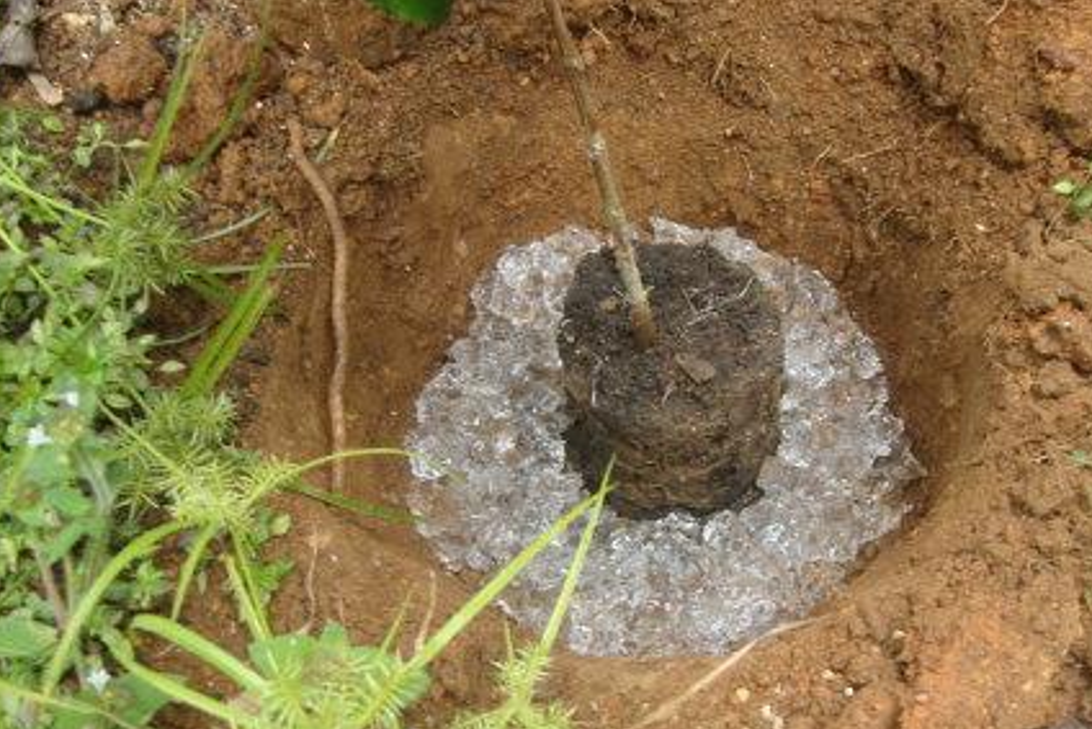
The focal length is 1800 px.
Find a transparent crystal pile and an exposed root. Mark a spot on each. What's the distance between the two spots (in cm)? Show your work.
Transparent crystal pile: pixel (676, 552), depth ≈ 97.0 cm
Exposed root: pixel (336, 292), depth ≈ 94.2 cm
Difference in the image plane ≈ 22.7 cm
Depth difference = 97.0 − 94.2 = 2.8 cm
Distance = √(difference in the image plane² + depth difference²) = √(22.7² + 2.8²) = 22.9 cm
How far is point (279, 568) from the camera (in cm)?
79.7
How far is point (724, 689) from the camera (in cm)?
80.0
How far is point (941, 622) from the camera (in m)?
0.804
